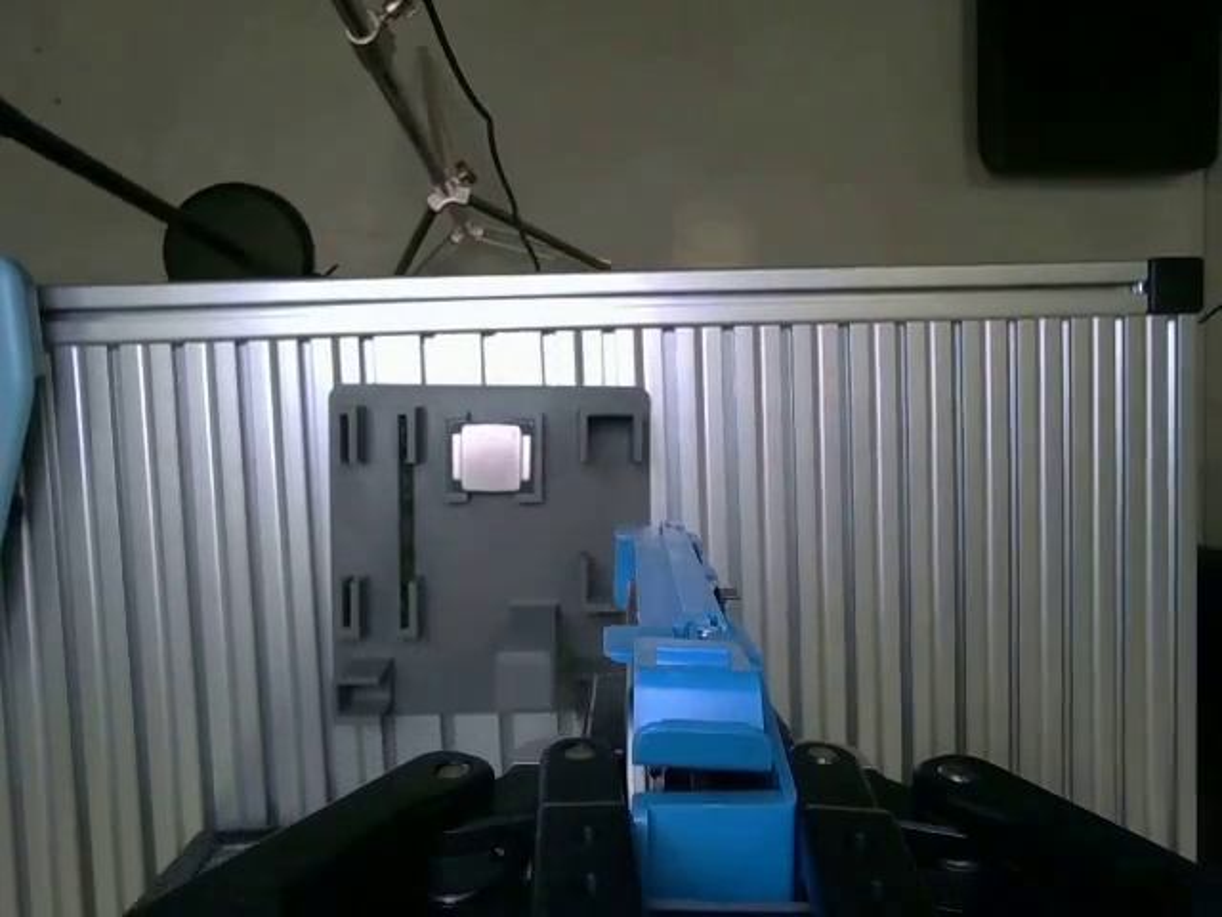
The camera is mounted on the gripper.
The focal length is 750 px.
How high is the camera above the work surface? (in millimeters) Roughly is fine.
500mm
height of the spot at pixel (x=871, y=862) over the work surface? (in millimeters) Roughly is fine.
425mm
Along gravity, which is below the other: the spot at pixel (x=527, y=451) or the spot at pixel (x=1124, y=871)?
the spot at pixel (x=527, y=451)
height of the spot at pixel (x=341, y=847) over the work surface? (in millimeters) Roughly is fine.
418mm
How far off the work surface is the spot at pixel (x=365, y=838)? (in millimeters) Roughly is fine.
416mm
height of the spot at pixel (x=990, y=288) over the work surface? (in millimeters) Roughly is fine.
0mm
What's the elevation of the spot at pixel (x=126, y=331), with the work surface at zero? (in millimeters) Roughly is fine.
0mm
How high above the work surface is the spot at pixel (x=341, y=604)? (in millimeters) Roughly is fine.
29mm
